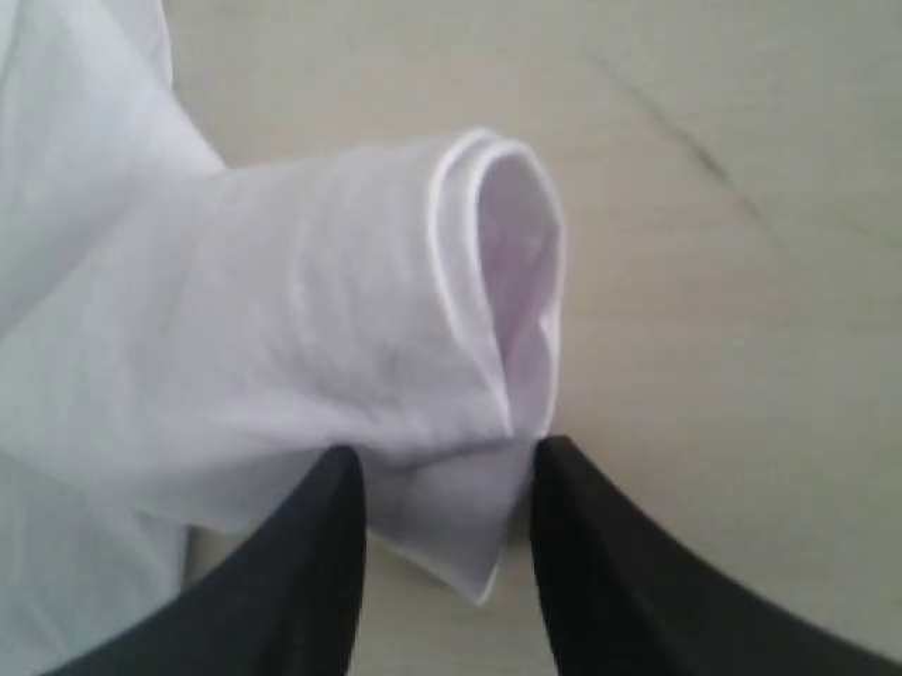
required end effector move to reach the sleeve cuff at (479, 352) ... right 0.3 cm, up 3.0 cm, back 0.5 cm
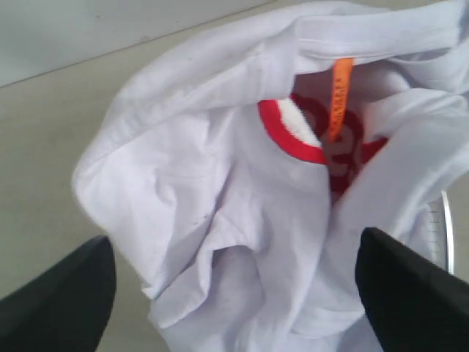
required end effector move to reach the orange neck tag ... right 6.9 cm, up 3.1 cm, forward 13.6 cm
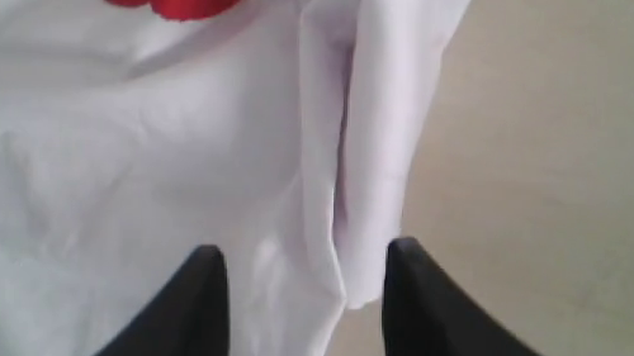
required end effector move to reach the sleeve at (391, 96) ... right 3.0 cm, up 0.8 cm, forward 10.1 cm
